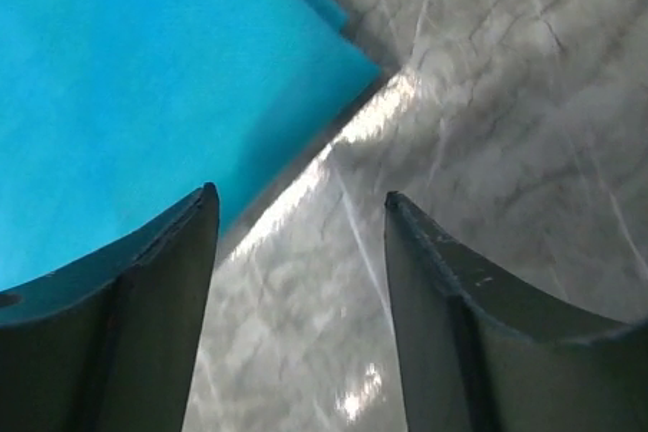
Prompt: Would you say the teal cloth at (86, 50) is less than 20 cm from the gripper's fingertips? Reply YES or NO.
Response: YES

